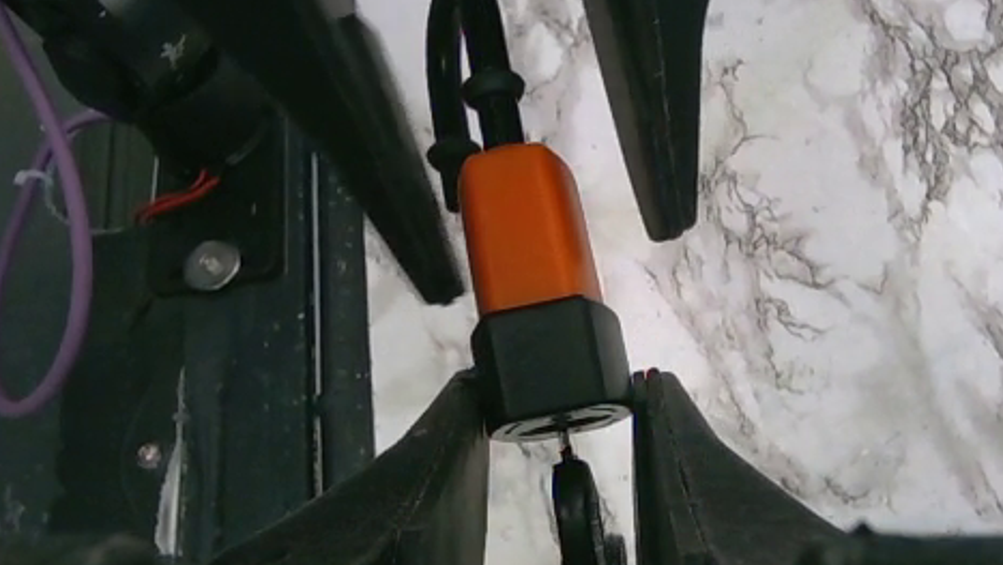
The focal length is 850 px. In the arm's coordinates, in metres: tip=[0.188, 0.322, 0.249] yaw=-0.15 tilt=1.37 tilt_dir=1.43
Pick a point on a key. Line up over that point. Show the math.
Key: pixel (583, 533)
Going straight down, the gripper lands at: (577, 391)
Offset right in the image ≈ 0.002 m
Offset up in the image ≈ -0.027 m
Image right, in the arm's axes = (cos(yaw), sin(yaw)) = (cos(-0.15), sin(-0.15)) = (0.989, -0.149)
Image up, in the arm's axes = (-sin(yaw), cos(yaw)) = (0.149, 0.989)
Move = offset right × image right + offset up × image up = 0.002 × (0.989, -0.149) + (-0.027) × (0.149, 0.989) = (-0.002, -0.027) m
New position = tip + move = (0.188, 0.322) + (-0.002, -0.027) = (0.186, 0.295) m
Length of the move = √((-0.002)² + (-0.027)²) = 0.027 m
Lined up before moving (within 0.02 m)? 0.027 ≥ 0.02, so no
